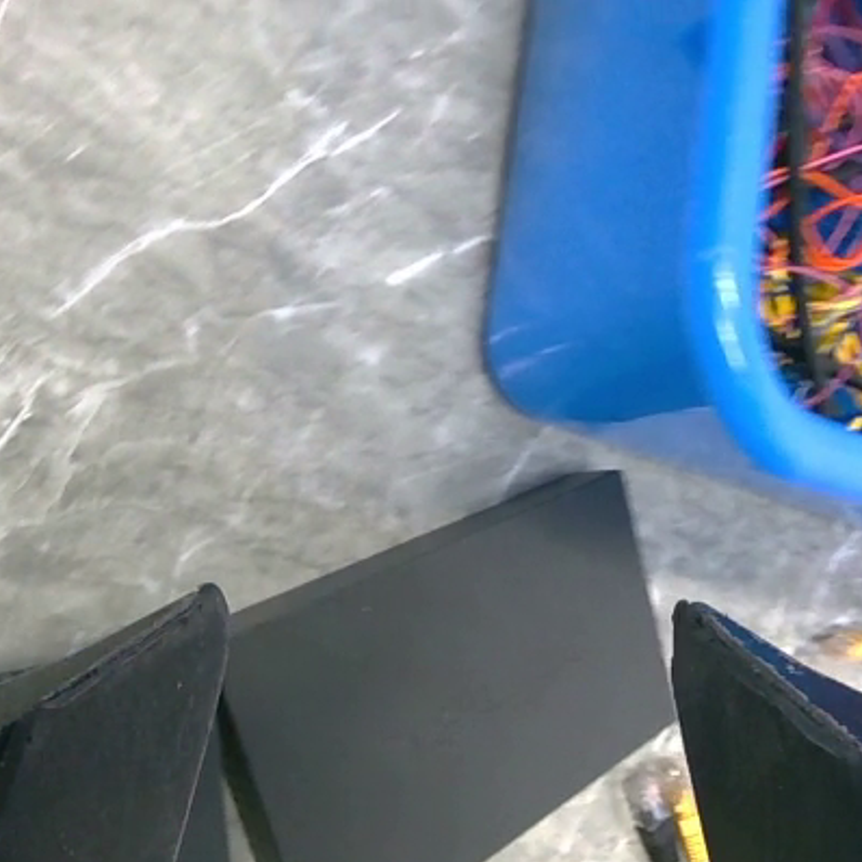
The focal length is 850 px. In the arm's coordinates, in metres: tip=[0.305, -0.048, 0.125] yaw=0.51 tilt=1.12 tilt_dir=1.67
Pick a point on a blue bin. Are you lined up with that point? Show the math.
Blue bin: pixel (624, 334)
Spot straight below the gripper: (207, 601)
Error right in the image ≈ 0.079 m
Error up in the image ≈ 0.073 m
Image right, in the arm's axes = (cos(yaw), sin(yaw)) = (cos(0.51), sin(0.51)) = (0.873, 0.488)
Image up, in the arm's axes = (-sin(yaw), cos(yaw)) = (-0.488, 0.873)
Move = error right · image right + error up · image up = 0.079 · (0.873, 0.488) + 0.073 · (-0.488, 0.873) = (0.033, 0.102) m
Goal = tip + move = (0.305, -0.048) + (0.033, 0.102) = (0.338, 0.054) m
Length of the move = √(0.033² + 0.102²) = 0.107 m
Lined up (within 0.02 m)? 0.107 ≥ 0.02, so no
